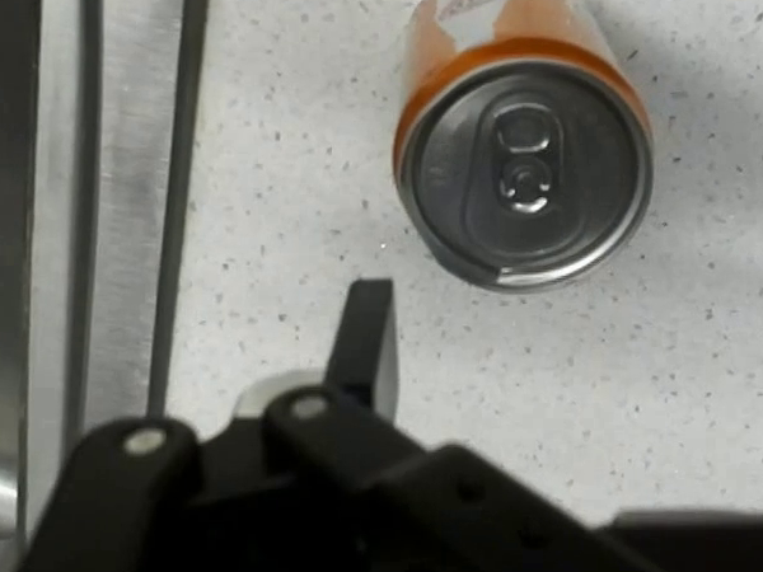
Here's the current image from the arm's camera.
The silver metal lid located at (x=527, y=174) less wide than 2 centimeters?
Answer: no
What distance separates the silver metal lid located at (x=527, y=174) from the camera in centimeters? No need to be exact.
Answer: 20
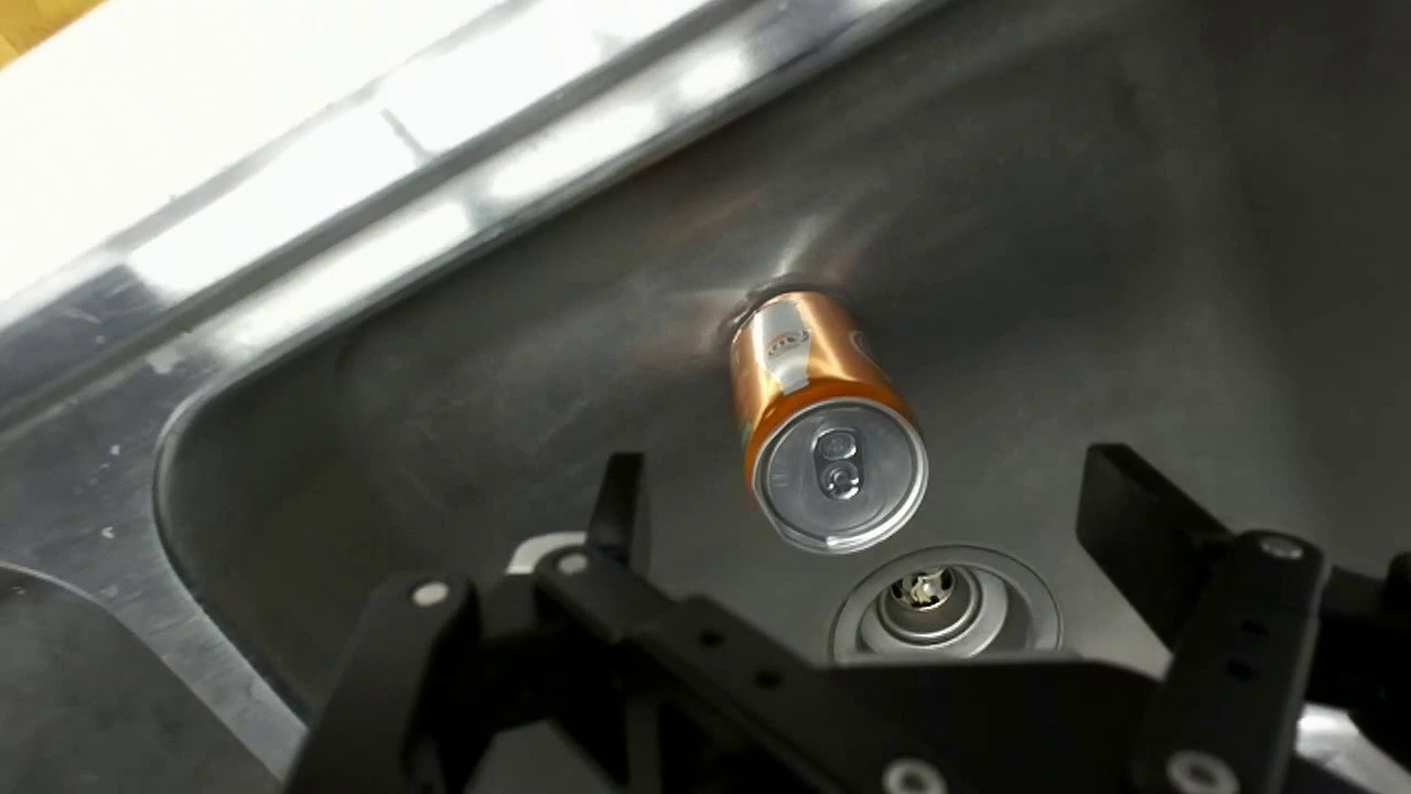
What distance separates the drain located at (x=957, y=602) from the camera in centimeters? No need to be exact.
Answer: 43
